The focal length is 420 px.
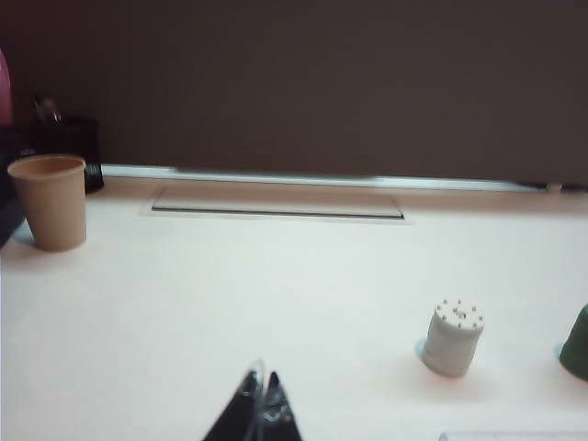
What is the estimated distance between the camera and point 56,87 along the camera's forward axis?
637 millimetres

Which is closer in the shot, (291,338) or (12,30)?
(291,338)

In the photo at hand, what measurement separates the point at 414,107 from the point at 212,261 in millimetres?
416

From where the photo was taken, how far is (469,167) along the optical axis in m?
0.729

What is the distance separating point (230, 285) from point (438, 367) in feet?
0.716

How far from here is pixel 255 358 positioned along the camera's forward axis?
0.347m

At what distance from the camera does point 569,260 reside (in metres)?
0.538

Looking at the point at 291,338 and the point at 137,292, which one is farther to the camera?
the point at 137,292

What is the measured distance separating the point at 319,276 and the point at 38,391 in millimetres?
275

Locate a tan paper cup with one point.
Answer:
(51, 201)

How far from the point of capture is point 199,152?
0.694 metres

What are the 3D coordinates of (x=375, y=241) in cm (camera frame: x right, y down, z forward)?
(9.8, 2.6, 55.4)

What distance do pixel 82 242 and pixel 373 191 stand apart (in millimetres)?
456

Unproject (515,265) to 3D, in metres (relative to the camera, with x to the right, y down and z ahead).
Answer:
(0.265, 0.054, 0.519)

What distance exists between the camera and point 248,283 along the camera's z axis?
447 millimetres

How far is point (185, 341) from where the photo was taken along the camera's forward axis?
0.360 meters

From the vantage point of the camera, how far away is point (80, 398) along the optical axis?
0.301m
